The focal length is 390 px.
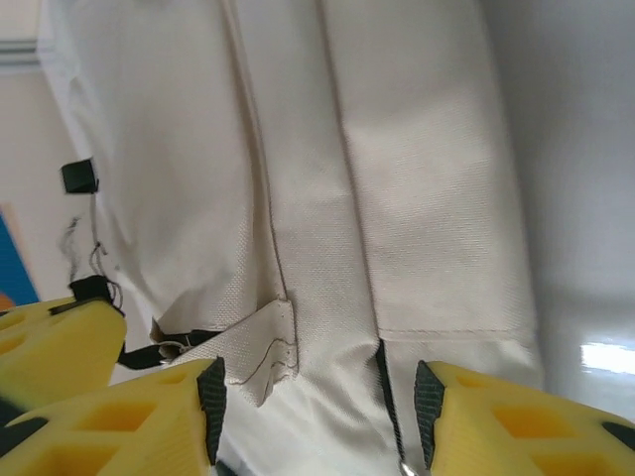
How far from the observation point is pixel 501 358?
137 mm

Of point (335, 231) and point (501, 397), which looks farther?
point (335, 231)

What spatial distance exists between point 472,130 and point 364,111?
0.037m

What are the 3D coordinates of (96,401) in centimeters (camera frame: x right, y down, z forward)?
(-3.9, 2.9, 7.0)

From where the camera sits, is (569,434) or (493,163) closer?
(569,434)

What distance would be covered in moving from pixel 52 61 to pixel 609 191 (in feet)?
2.383

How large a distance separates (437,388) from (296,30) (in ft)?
0.398

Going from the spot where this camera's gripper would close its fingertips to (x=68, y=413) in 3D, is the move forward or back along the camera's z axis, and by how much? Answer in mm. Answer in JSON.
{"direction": "back", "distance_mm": 28}

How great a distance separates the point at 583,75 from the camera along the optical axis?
0.112m

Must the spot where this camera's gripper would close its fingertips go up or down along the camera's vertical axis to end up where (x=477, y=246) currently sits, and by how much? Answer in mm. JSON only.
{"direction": "up", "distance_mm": 31}

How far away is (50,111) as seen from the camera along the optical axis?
688 millimetres

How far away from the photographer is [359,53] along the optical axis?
130 millimetres

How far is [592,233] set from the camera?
4.84 inches

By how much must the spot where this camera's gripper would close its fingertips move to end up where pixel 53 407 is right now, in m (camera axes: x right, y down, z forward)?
(-0.047, -0.004, -0.026)

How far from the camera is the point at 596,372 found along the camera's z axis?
0.449ft

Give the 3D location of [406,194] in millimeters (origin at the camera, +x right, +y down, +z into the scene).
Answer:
(32, -15, 138)

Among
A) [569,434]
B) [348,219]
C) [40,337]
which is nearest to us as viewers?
[569,434]

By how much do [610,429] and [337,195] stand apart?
0.105 meters

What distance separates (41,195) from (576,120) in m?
0.791

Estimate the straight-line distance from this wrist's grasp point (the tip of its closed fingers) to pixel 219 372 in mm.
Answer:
24

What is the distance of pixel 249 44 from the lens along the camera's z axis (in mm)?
147

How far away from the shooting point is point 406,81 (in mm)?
123

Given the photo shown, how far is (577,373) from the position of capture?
14.2cm

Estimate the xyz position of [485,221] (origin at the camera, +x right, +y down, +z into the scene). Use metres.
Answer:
(0.054, -0.005, 0.124)

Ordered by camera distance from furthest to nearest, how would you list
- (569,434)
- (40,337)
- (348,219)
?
(348,219) → (40,337) → (569,434)

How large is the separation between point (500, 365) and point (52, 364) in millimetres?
145
